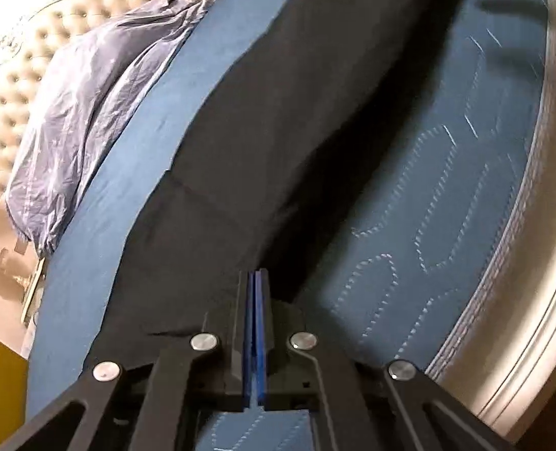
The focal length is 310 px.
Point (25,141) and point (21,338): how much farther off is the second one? 0.263 meters
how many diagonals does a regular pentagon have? A regular pentagon has five diagonals.
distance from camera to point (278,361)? 0.075 meters
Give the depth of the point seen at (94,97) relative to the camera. 1.070 meters
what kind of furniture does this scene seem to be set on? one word Bed
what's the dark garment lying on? It's lying on a blue quilted cover with pale stitching.
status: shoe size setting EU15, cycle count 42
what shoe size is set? EU15
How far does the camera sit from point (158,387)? 0.059 meters
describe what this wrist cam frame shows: A dark gripper is over a black piece of clothing spread on a blue stitched cover, with a crumpled greyish-purple cloth and a tufted cream surface at the upper left.
